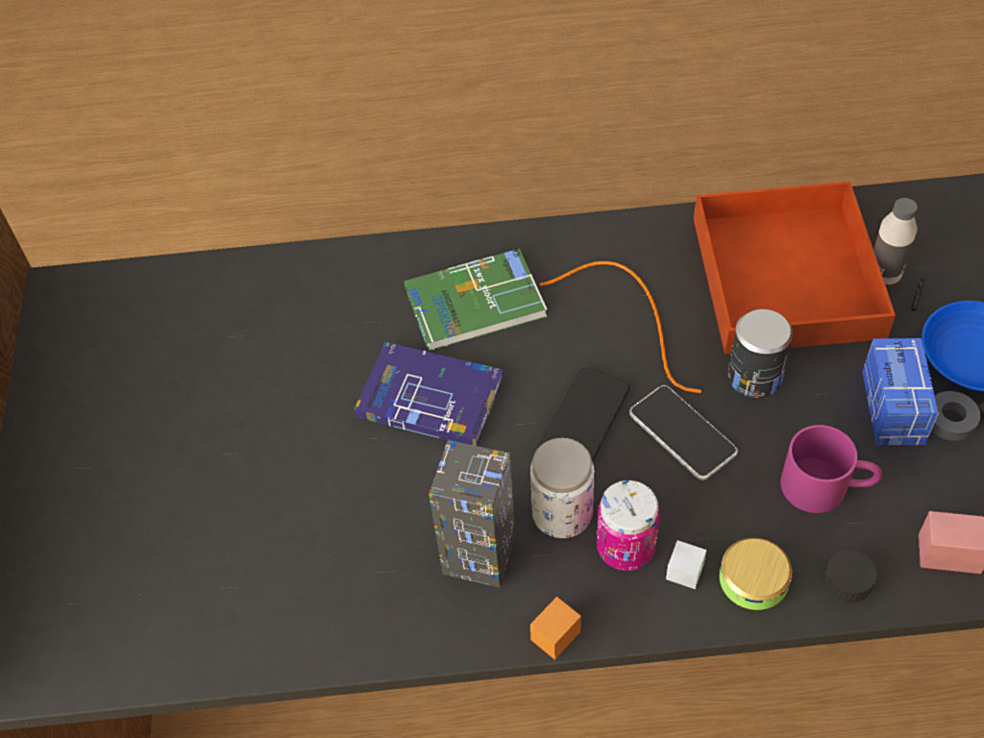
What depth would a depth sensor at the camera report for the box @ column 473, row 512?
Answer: 1.45 m
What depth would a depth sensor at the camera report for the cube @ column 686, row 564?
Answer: 1.56 m
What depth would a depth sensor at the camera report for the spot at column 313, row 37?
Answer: 3.47 m
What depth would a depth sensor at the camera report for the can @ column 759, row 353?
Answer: 1.65 m
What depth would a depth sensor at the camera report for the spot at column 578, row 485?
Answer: 1.53 m
